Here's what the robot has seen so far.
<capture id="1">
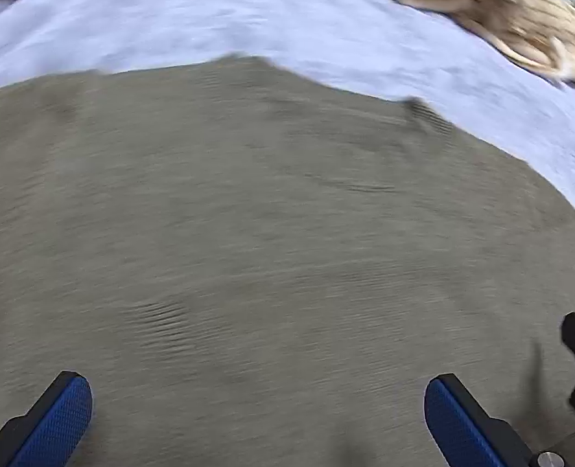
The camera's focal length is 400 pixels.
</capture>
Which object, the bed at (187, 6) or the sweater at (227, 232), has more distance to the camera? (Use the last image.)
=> The bed, by depth.
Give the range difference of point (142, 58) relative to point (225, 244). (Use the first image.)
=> By about 2.0 in.
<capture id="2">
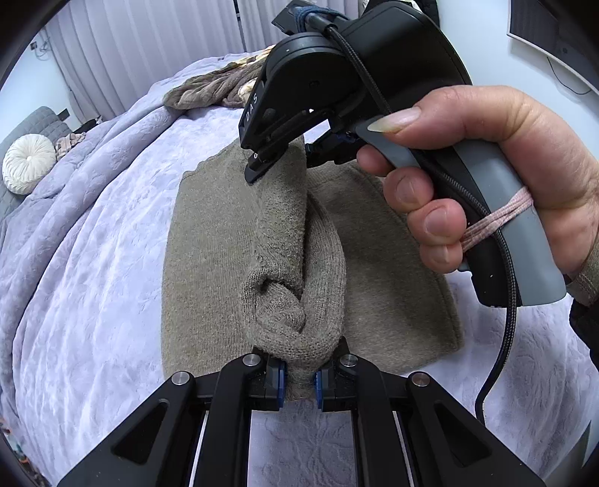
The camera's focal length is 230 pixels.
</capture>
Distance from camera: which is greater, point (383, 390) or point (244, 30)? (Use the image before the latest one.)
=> point (244, 30)
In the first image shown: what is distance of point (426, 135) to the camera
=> Depth: 10.7 in.
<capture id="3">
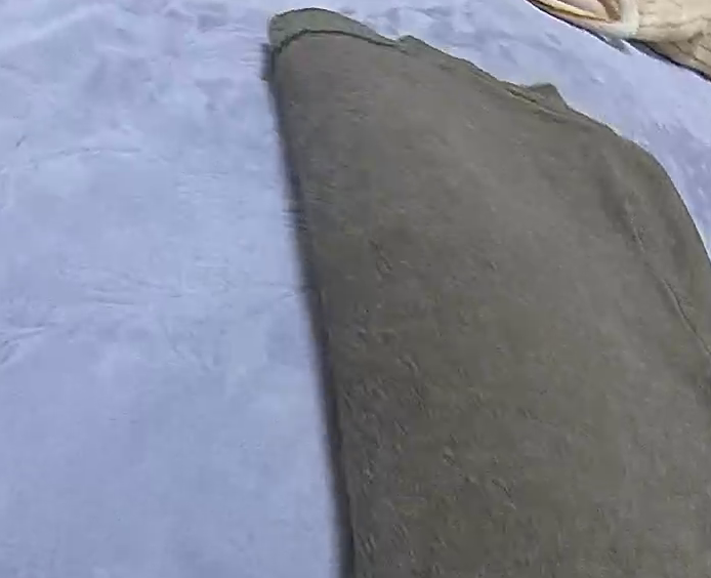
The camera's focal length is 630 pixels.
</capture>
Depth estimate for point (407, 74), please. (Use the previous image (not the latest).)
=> Approximately 2.4 in.
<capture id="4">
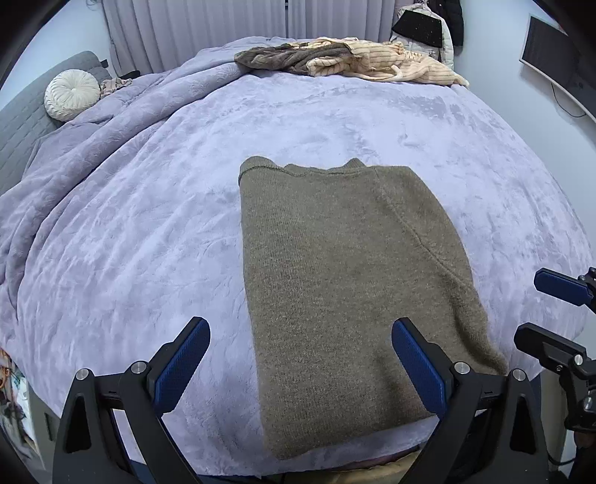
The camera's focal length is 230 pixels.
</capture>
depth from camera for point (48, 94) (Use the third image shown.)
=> Close to 8.6 in.
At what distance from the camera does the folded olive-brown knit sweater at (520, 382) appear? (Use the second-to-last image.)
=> That's 8.1 in.
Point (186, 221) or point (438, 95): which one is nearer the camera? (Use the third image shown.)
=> That would be point (186, 221).
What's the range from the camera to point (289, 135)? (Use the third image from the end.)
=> 4.9 in or so.
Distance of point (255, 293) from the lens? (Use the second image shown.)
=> Its depth is about 4.5 in.
